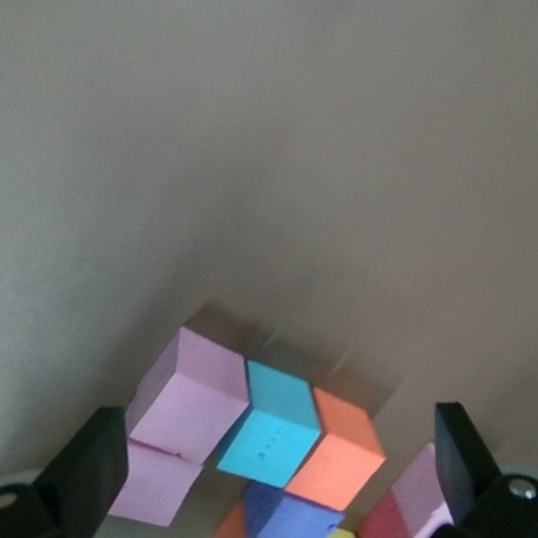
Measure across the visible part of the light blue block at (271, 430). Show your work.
Real span ~ 8.4 cm
Edges: (254, 480), (291, 375)
Span in pixels = sqrt((291 - 254)**2 + (480 - 375)**2) = 111 px
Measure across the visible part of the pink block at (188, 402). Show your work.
Real span ~ 8.3 cm
Edges: (164, 451), (218, 346)
Span in pixels = sqrt((218 - 164)**2 + (451 - 346)**2) = 118 px
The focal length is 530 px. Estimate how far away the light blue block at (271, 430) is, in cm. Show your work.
Distance = focal length * real span / span in pixels = 530 * 8.4 / 111 = 40.1 cm
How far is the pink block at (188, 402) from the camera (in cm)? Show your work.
Distance = focal length * real span / span in pixels = 530 * 8.3 / 118 = 37.3 cm
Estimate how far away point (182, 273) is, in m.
0.395
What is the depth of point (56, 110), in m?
0.338
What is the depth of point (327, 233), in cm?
40.7
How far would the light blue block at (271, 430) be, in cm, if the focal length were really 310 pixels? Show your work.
Distance = focal length * real span / span in pixels = 310 * 8.4 / 111 = 23.5 cm
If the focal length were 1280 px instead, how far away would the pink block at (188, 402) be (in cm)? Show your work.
Distance = focal length * real span / span in pixels = 1280 * 8.3 / 118 = 90.0 cm
